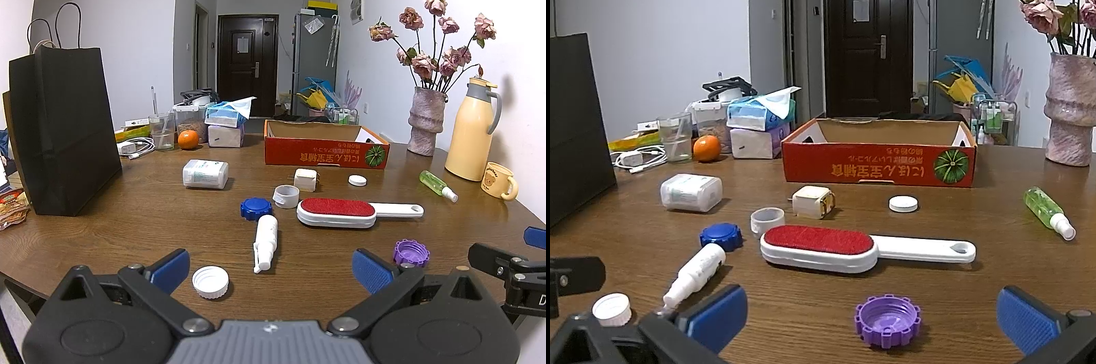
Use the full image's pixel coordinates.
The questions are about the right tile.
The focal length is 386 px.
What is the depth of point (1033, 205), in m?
0.526
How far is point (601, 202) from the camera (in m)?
0.581
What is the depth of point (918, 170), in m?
0.627
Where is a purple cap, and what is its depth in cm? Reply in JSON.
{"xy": [888, 321], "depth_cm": 31.3}
